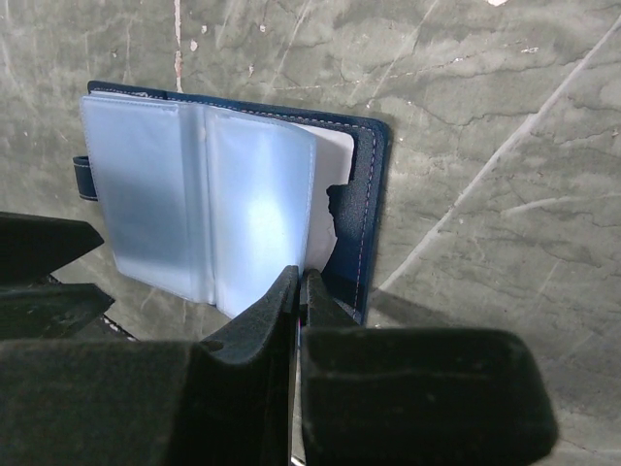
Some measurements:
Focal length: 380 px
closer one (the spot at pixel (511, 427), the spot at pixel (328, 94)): the spot at pixel (511, 427)
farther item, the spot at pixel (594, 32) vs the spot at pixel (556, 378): the spot at pixel (556, 378)
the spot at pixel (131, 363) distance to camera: 0.032m
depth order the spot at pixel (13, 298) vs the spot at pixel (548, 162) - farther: the spot at pixel (13, 298)
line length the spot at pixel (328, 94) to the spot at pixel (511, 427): 0.117m
